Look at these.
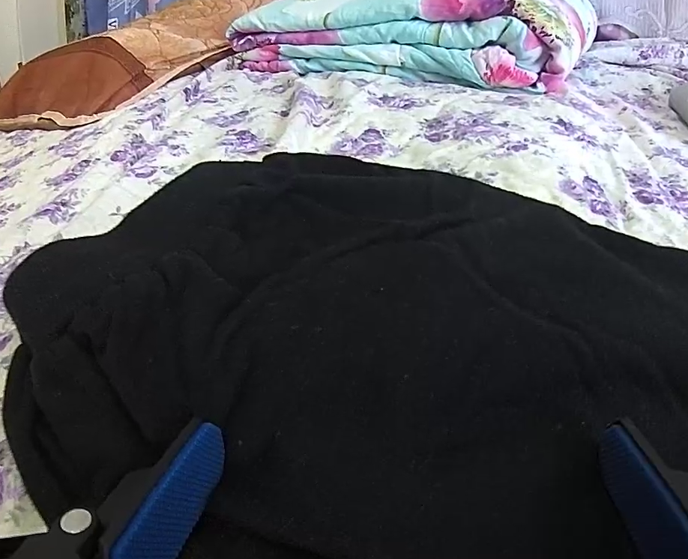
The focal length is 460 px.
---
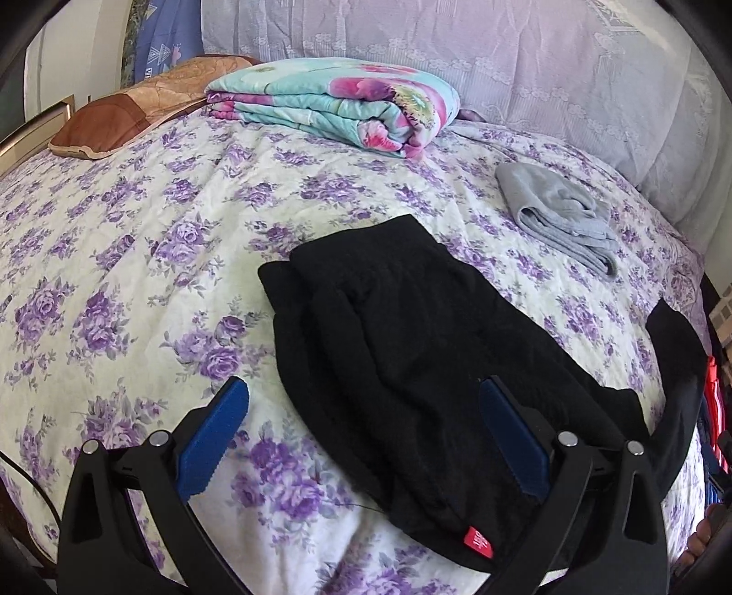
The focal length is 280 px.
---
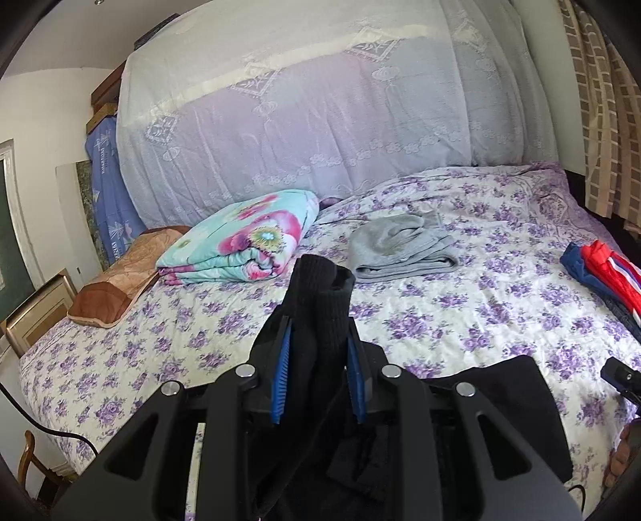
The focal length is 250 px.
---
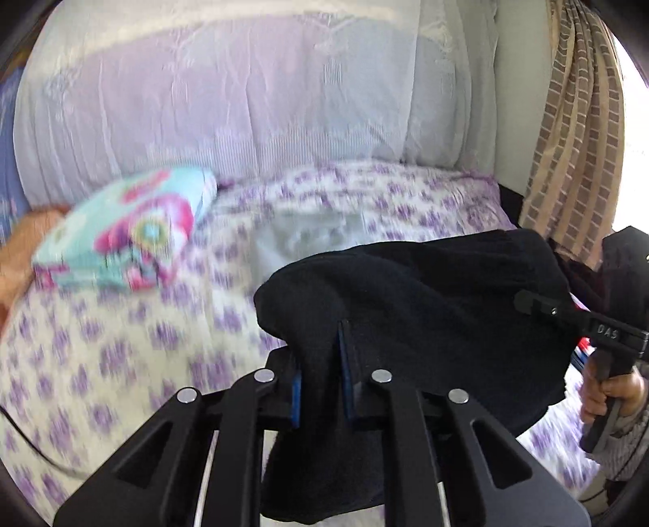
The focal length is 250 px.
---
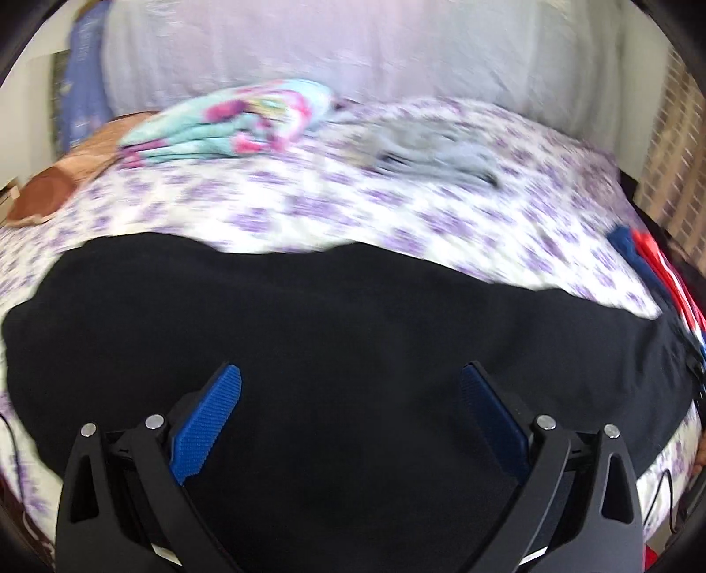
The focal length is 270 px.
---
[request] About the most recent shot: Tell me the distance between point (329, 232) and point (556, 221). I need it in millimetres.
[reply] They're about 400 mm apart.
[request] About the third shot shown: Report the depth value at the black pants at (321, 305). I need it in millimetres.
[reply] Maybe 111 mm.
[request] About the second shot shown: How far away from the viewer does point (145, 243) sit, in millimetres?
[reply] Roughly 173 mm.
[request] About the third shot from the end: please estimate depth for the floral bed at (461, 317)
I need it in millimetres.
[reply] The floral bed at (461, 317) sits about 334 mm away.
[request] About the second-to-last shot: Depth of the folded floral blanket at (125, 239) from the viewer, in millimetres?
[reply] I'd say 322 mm.
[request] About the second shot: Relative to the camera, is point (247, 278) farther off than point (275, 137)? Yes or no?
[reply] No
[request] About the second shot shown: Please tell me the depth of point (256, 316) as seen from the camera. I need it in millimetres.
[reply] 155 mm, roughly.
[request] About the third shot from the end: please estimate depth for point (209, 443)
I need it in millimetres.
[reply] It's 46 mm away.
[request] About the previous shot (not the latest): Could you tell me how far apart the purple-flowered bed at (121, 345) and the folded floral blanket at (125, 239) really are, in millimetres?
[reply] About 177 mm, straight-line.
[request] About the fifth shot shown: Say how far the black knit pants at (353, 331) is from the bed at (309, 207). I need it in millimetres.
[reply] Looks like 186 mm.
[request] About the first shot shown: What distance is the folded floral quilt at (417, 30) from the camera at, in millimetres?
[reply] Depth: 441 mm.
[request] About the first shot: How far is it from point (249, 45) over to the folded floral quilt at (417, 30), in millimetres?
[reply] Looks like 245 mm.
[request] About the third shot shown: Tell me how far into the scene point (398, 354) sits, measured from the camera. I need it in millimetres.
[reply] 312 mm.
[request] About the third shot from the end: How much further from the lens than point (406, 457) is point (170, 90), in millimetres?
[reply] By about 649 mm.
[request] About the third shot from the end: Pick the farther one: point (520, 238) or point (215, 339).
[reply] It would be point (520, 238).
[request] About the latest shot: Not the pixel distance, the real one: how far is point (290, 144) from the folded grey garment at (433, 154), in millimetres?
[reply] Estimated: 262 mm.
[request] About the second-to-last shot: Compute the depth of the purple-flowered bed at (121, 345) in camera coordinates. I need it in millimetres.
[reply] Maybe 253 mm.
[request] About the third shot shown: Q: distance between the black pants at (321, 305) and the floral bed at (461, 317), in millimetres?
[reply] Roughly 323 mm.
